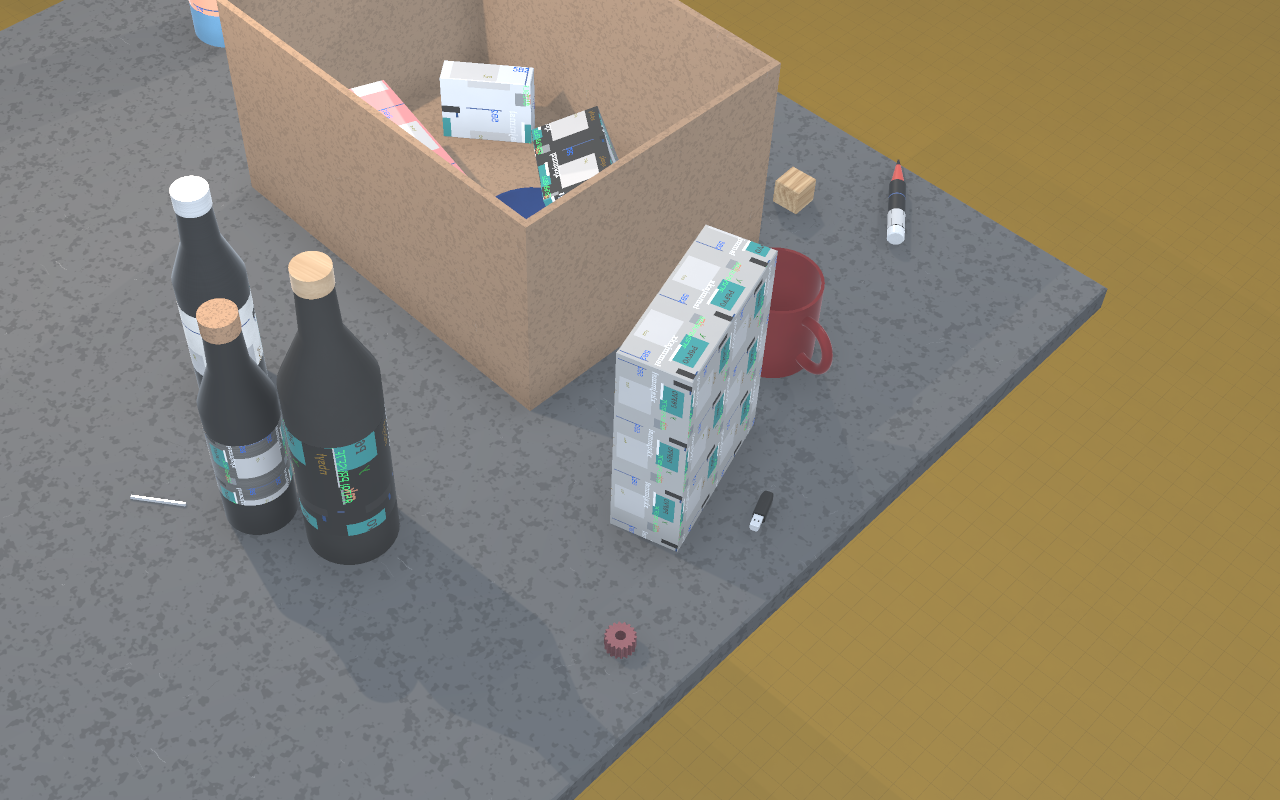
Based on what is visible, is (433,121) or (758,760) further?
(758,760)

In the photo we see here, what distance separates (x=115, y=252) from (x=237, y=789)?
0.586m

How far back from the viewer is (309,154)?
147.7 cm

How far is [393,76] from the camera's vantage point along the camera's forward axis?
166.1 cm

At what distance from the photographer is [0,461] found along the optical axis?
54.29 inches

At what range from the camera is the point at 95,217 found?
1.575 metres

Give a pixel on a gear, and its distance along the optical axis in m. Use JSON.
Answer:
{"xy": [620, 640], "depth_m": 1.269}

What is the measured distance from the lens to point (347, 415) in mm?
1187

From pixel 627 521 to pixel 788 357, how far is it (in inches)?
8.87

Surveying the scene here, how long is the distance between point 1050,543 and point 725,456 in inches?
35.14

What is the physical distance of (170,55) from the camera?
173.9cm

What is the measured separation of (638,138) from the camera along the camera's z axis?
161.4 centimetres

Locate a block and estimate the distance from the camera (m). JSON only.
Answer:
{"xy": [794, 190], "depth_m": 1.593}

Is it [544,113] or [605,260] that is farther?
[544,113]

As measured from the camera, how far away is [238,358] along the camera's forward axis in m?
1.205

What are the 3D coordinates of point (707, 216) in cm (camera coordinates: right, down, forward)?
(6.1, -16.5, 147.2)

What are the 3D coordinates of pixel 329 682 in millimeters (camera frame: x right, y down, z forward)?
(-237, 216, 1252)

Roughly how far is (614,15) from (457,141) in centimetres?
22.7

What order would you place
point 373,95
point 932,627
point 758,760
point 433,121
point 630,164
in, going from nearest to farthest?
1. point 630,164
2. point 373,95
3. point 433,121
4. point 758,760
5. point 932,627
